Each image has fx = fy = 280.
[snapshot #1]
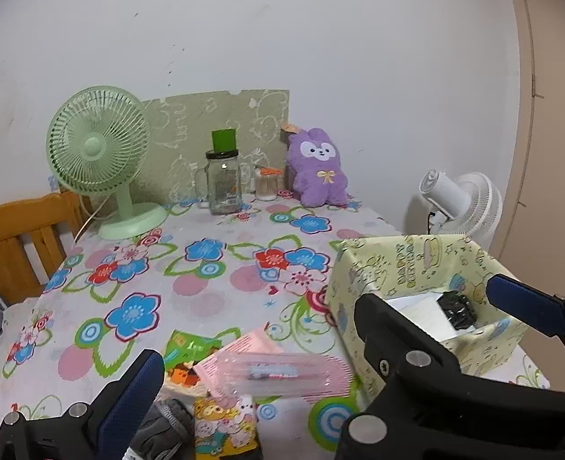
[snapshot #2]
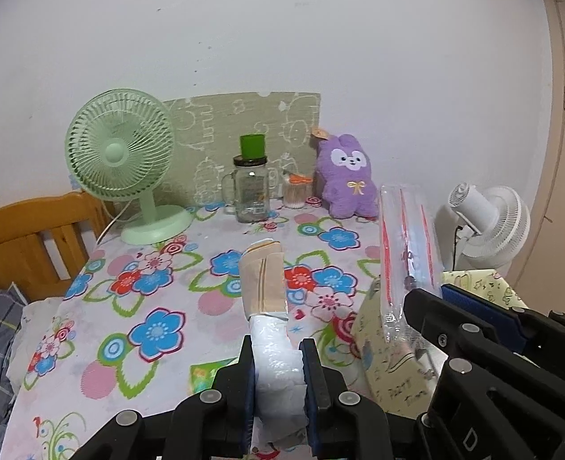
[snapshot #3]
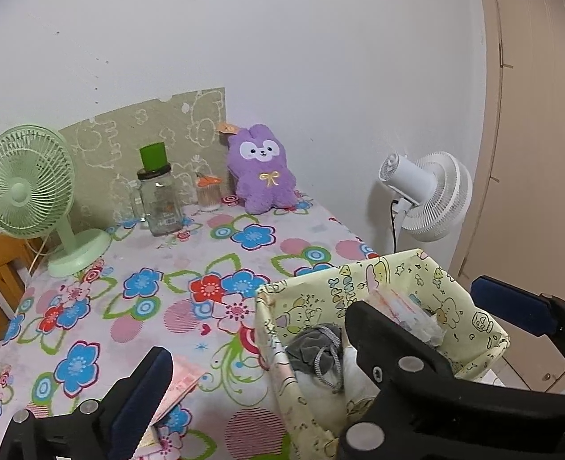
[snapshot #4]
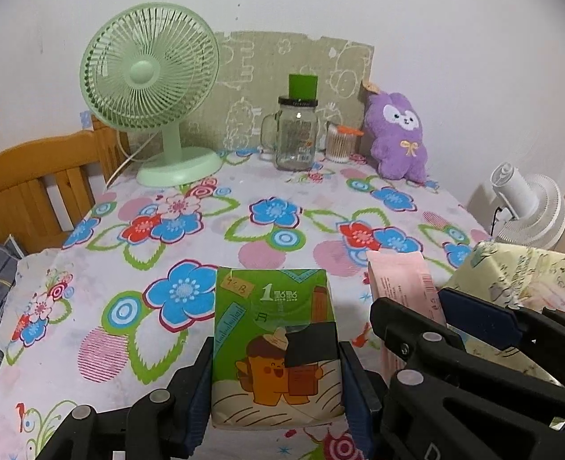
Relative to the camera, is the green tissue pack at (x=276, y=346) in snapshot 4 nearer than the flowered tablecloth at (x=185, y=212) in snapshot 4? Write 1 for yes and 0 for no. 1
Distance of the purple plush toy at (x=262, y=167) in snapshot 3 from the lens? 58 centimeters
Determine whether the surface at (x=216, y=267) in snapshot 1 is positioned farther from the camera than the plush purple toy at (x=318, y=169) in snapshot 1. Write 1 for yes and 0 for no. 0
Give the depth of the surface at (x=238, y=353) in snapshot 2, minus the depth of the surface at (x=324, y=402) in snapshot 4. 21 centimeters
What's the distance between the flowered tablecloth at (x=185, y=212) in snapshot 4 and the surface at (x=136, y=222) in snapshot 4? 7 centimeters
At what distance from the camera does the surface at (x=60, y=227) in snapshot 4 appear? 63 centimeters
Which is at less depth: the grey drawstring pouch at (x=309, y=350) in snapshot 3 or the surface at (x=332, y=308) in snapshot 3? The grey drawstring pouch at (x=309, y=350) in snapshot 3
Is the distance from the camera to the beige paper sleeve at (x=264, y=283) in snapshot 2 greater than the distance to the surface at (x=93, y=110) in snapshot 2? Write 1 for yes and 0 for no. 0
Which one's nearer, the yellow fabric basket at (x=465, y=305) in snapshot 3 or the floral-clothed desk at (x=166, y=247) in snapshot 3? The yellow fabric basket
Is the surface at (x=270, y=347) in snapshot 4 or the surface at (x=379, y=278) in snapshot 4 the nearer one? The surface at (x=270, y=347) in snapshot 4
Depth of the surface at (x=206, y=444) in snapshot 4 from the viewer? 14 centimeters
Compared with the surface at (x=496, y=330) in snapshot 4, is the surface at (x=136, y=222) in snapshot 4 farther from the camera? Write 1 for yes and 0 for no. 1
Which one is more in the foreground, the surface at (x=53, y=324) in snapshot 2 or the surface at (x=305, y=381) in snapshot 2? The surface at (x=305, y=381) in snapshot 2
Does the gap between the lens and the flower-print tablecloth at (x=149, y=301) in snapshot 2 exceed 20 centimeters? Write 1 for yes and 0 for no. 1
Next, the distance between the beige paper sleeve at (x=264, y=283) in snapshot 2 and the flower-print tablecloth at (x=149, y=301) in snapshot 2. 33 centimeters
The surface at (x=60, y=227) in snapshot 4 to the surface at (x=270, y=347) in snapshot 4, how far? 86 centimeters
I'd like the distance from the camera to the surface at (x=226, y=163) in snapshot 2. 67 centimeters
